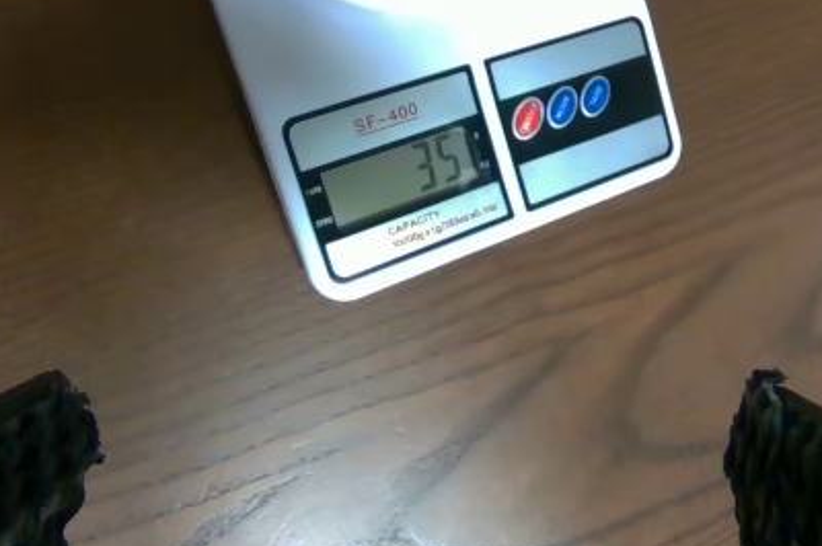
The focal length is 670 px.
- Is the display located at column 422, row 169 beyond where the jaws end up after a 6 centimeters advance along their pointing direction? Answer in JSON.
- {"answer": true}
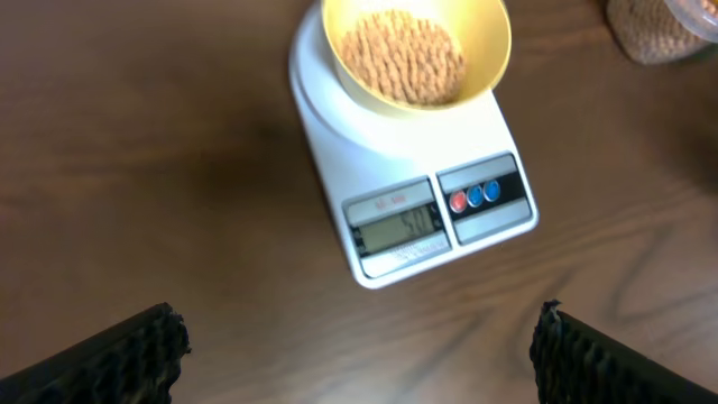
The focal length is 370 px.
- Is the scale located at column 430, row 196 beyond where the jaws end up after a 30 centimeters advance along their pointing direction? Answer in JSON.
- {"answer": false}
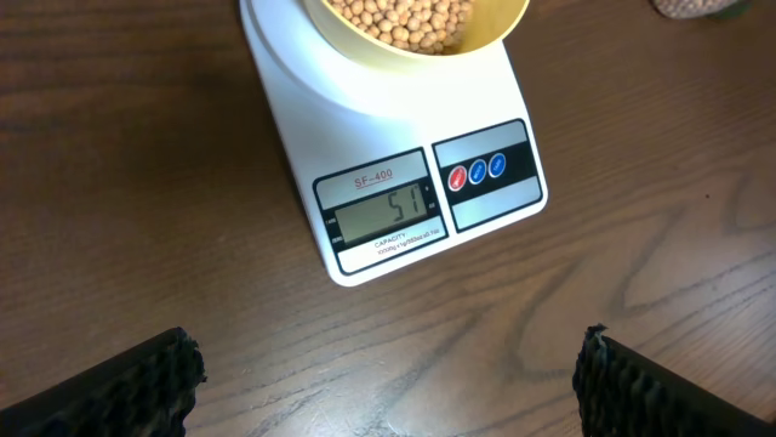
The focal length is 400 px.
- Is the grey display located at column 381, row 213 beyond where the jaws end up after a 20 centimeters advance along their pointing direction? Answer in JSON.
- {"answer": false}
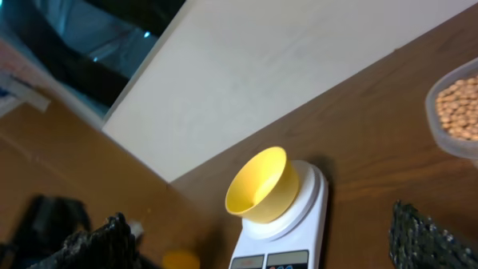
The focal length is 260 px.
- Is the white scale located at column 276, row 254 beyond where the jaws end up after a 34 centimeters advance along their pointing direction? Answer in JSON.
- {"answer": false}
